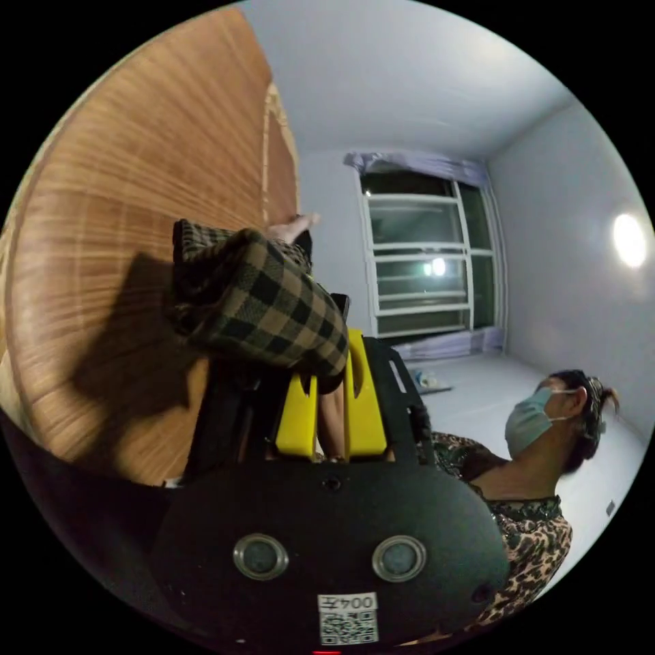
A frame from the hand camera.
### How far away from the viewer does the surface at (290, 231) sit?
0.85 metres or so.

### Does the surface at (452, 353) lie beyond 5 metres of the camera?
No.

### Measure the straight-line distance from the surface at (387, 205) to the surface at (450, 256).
Around 1.21 metres.

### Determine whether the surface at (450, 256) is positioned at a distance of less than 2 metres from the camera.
No.

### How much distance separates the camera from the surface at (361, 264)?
Maybe 2.36 metres.

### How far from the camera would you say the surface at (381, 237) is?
That's 2.42 metres.

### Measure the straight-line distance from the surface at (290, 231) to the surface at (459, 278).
2.82 metres

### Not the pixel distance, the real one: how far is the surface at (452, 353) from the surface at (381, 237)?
roughly 2.02 metres

